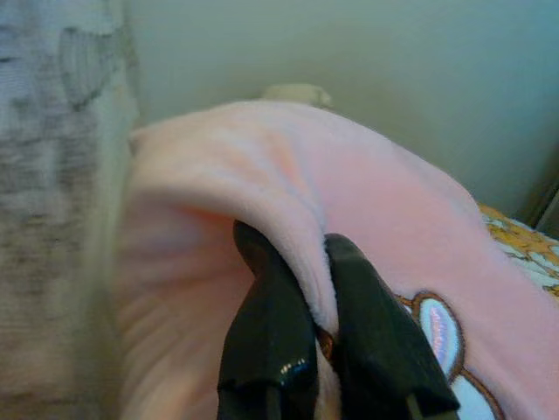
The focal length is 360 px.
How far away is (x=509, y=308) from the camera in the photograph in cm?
11.8

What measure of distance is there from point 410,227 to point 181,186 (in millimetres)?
82

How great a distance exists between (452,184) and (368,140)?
53mm

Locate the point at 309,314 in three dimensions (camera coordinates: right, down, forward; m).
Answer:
(0.004, 0.018, 0.064)

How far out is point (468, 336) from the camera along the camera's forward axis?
0.318 ft

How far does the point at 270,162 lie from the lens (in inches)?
4.57

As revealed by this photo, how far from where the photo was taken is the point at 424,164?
0.17 metres

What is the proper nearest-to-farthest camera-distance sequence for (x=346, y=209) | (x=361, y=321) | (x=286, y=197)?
(x=361, y=321) < (x=286, y=197) < (x=346, y=209)

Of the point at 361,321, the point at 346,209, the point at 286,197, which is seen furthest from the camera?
the point at 346,209

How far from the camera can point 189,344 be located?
4.68 inches

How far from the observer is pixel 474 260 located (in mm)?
134

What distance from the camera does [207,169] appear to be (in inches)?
4.31

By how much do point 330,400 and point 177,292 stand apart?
0.08 m

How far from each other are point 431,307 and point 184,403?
0.255 feet

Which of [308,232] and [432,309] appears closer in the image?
[308,232]

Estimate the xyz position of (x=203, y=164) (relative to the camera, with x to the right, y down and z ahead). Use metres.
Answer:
(-0.026, -0.015, 0.113)

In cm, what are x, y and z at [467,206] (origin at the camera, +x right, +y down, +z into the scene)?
(8.6, -0.2, 16.9)

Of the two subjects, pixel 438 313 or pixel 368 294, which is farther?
pixel 438 313

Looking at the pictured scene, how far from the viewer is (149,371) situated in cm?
12.3

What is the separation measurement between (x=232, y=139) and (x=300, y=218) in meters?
0.06

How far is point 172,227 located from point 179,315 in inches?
1.29

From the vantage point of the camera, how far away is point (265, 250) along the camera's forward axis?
0.241 ft
